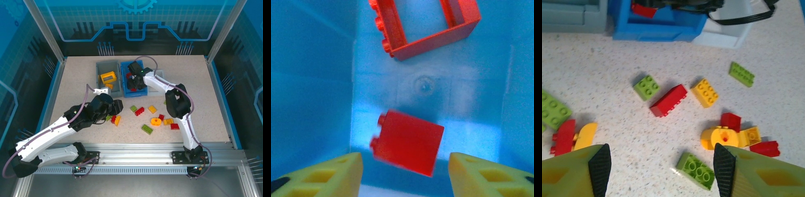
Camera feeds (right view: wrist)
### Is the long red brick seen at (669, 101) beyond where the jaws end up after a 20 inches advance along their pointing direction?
No.

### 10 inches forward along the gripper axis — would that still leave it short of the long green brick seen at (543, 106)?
No.

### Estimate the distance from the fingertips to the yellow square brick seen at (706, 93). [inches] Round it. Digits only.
12

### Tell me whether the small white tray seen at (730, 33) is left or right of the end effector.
right

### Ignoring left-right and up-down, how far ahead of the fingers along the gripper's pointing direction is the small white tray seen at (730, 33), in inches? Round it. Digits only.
15

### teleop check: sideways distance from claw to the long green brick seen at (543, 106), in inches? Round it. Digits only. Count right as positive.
-6

